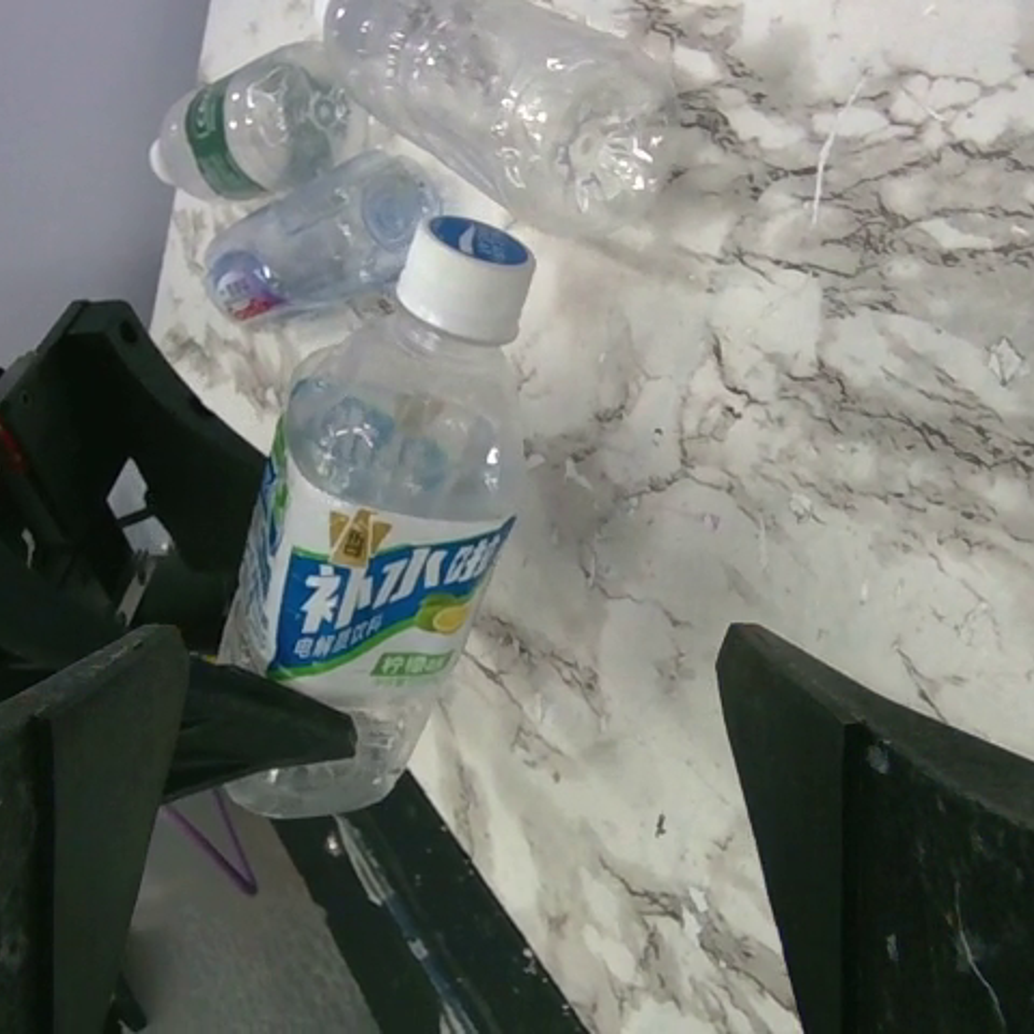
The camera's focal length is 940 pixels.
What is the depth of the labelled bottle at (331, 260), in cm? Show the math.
Actual size ≈ 5.6 cm
Edge pixels: (295, 192), (352, 298)
Apparent size = √((352 − 295)² + (298 − 192)²) = 120 px
Depth = focal length × actual size / apparent size = 940 × 5.6 / 120 = 43.9 cm
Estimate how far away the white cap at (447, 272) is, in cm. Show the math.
Actual size ≈ 2.9 cm
Edge pixels: (406, 258), (524, 298)
Apparent size = √((524 − 406)² + (298 − 258)²) = 125 px
Depth = focal length × actual size / apparent size = 940 × 2.9 / 125 = 21.8 cm
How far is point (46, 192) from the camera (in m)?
0.682
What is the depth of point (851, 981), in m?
0.098
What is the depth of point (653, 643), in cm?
32.3
